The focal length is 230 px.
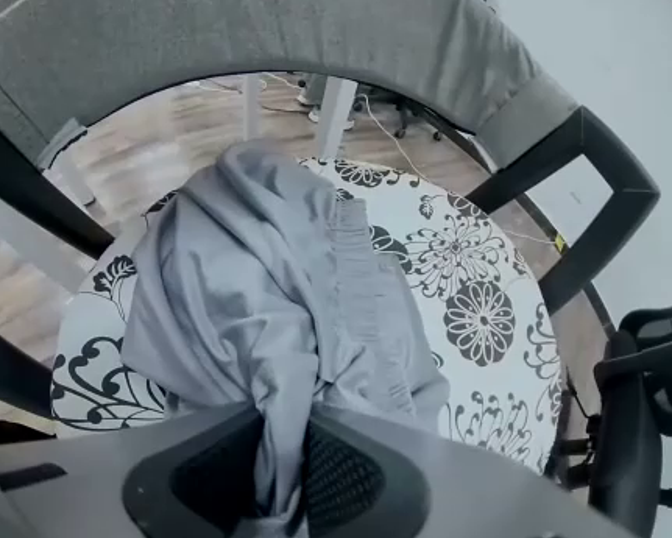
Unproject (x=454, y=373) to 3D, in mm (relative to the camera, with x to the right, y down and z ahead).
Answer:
(89, 74, 159)

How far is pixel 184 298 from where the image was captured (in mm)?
106

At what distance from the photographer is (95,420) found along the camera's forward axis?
6.7 cm

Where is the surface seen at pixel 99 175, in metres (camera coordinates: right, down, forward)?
(-1.021, -0.453, 0.691)

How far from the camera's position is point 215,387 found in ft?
0.313

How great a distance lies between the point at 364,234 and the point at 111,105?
247mm

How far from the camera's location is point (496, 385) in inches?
6.36

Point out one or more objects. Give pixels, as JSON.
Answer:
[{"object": "grey cloth", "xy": [256, 283]}]

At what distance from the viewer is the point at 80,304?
9.3 cm

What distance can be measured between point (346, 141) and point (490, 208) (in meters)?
1.150

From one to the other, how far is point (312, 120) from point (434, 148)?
2.766 feet

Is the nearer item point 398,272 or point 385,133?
point 398,272

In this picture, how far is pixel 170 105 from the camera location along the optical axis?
1.074 m

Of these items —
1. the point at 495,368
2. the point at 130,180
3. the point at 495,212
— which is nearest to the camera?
the point at 495,368

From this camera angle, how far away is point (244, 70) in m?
0.203

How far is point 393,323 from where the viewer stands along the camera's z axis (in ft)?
0.520

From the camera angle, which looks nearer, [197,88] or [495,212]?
[495,212]

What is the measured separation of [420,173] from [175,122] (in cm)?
135.6
